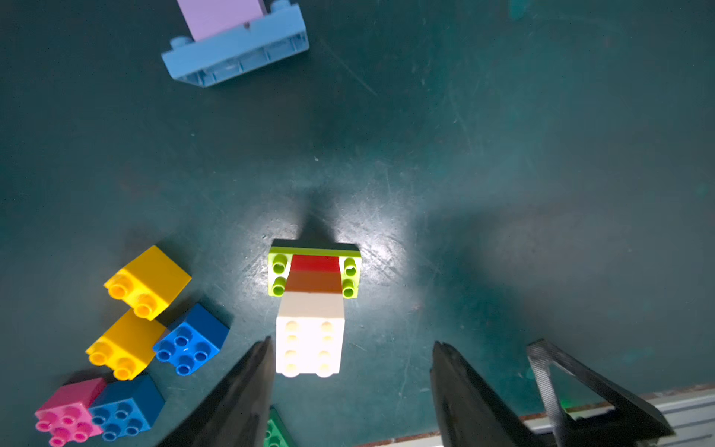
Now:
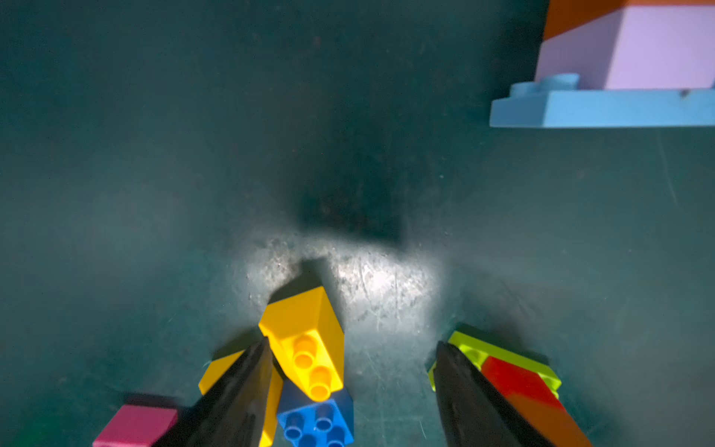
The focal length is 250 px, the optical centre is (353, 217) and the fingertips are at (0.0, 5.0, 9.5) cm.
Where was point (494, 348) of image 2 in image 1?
[300, 249]
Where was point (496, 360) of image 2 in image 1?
[302, 256]
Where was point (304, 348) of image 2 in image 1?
[119, 282]
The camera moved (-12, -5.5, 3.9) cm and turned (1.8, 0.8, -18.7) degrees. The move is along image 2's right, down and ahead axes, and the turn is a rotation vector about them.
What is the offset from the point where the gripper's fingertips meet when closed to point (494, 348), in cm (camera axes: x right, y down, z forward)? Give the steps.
Same point in image 1: (300, 249)
Lens distortion: small
Corrected for the turn = (300, 249) rotated by (-1.8, -0.8, 18.7) degrees = (287, 238)
Disparity in x = 287 - 494 = -207 px
Pixels from centre = 287 - 353 = -66 px
Depth = (focal length * move right - pixels from centre * move ahead) / disparity = (250 * (-12) - (-66) * 3.9) / (-207) = (-3000 - (-257.4)) / (-207) = -2742.6 / (-207) = 13.2 cm
Right of the camera: about 7.5 cm
Down from the camera: about 6.5 cm
From the fingertips = (right, down, depth) - fingertips = (7.5, 6.5, 13.2) - (0.0, 5.0, 9.5) = (7.5, 1.5, 3.7) cm
Between the fingers? no
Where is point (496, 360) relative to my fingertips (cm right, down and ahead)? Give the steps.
Same point in image 1: (302, 256)
Lens distortion: small
Corrected for the turn = (302, 256) rotated by (-1.8, -0.8, 18.7) degrees = (287, 245)
Disparity in x = 287 - 496 = -209 px
Pixels from centre = 287 - 353 = -66 px
Depth = (focal length * move right - pixels from centre * move ahead) / disparity = (250 * (-12) - (-66) * 3.9) / (-209) = (-3000 - (-257.4)) / (-209) = -2742.6 / (-209) = 13.1 cm
Right of the camera: about 7.5 cm
Down from the camera: about 7.0 cm
From the fingertips = (right, down, depth) - fingertips = (7.5, 7.0, 13.1) - (0.0, 5.0, 9.5) = (7.5, 2.0, 3.6) cm
Between the fingers? no
